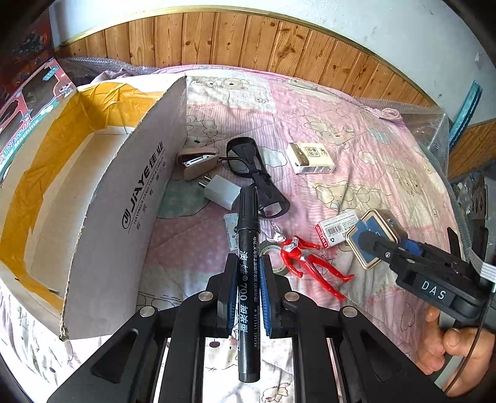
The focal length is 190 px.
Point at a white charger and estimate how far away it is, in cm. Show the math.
Pixel: (223, 192)
Edges: (212, 200), (224, 178)
Apparent size = sqrt((224 - 212)**2 + (200 - 178)**2) = 25 px
Physical size ~ 3.3 cm
Depth = focal length * physical size / apparent size = 190 * 3.3 / 25 = 25.1 cm
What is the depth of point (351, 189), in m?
0.31
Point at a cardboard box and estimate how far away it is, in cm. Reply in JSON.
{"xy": [85, 182], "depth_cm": 22.4}
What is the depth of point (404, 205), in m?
0.32
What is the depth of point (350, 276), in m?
0.20
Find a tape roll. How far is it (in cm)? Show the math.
Pixel: (266, 248)
Edges: (262, 241), (288, 272)
Apparent size = sqrt((288 - 262)**2 + (272 - 241)**2) = 40 px
Physical size ~ 4.9 cm
Depth = focal length * physical size / apparent size = 190 * 4.9 / 40 = 23.3 cm
